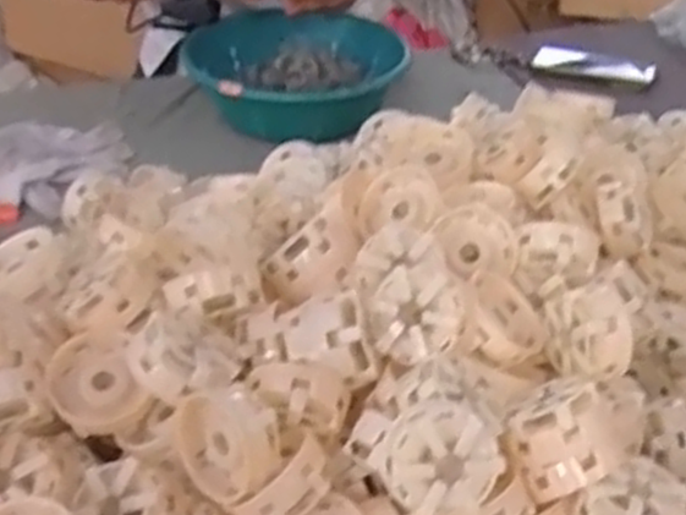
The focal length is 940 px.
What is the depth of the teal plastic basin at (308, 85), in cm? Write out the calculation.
Endpoints: (178, 63), (410, 63)
Real size ≈ 27.7 cm
Size in pixels = 410 - 178 = 232 px
Depth = focal length × real size / size in pixels = 940 × 27.7 / 232 = 112.2 cm
